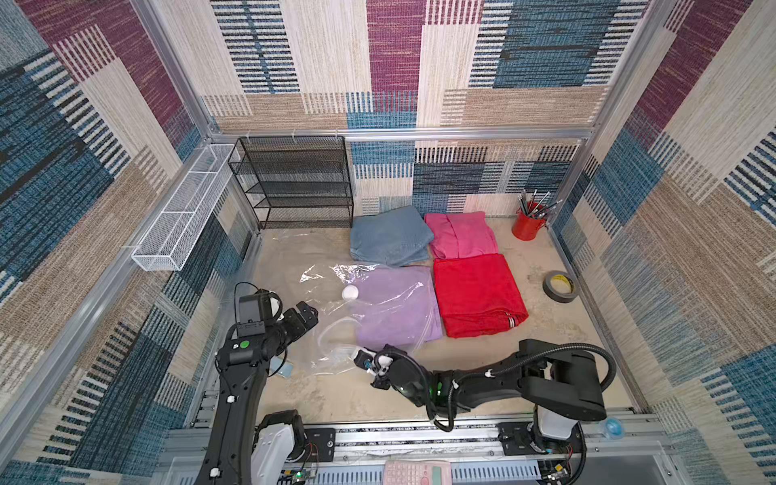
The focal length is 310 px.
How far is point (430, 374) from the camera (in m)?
0.645
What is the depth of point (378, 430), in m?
0.783
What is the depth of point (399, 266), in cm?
105.9
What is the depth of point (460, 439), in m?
0.768
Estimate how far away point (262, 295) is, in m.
0.614
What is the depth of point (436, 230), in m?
1.117
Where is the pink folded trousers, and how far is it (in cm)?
(454, 235), 109.7 cm
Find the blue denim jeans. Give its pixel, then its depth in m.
(399, 237), 1.116 m
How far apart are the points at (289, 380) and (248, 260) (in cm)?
53.3
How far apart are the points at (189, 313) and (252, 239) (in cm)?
43.9
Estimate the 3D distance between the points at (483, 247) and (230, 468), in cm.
90.0
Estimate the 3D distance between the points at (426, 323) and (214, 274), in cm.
68.9
